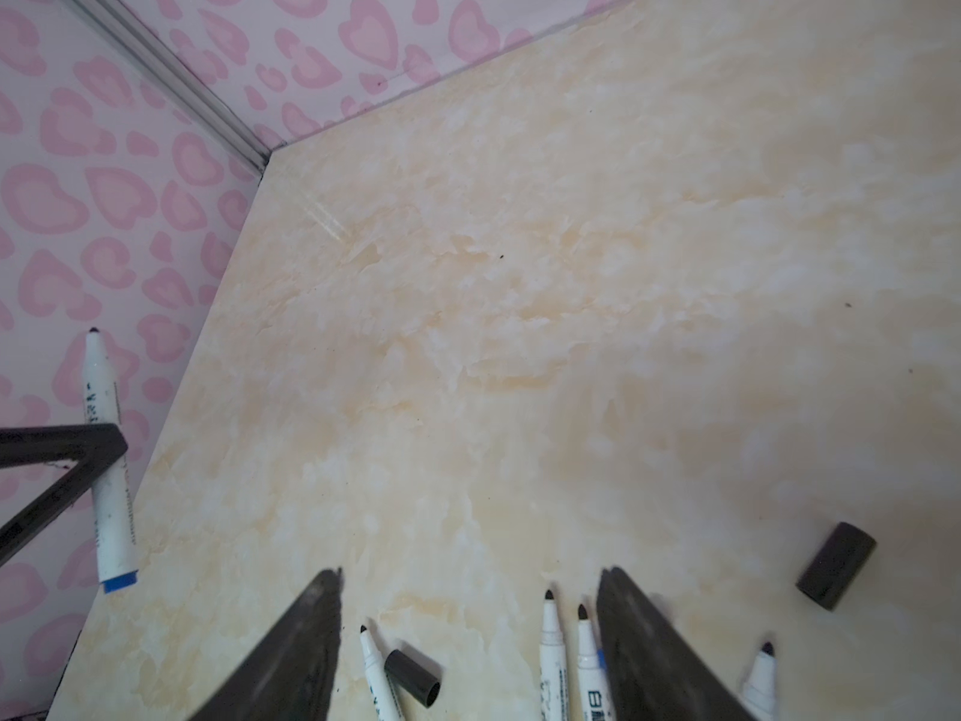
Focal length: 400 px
Drag the black cap at <829, 574> horizontally toward the nearest side edge of the frame. Which of its sides is at the back, right or left? Answer: Left.
If the black cap at <829, 574> and the white pen at <116, 551> traded places in a tray, with the black cap at <829, 574> moving to where the white pen at <116, 551> is, which way in the image would the black cap at <829, 574> move, left or right? Answer: Left.
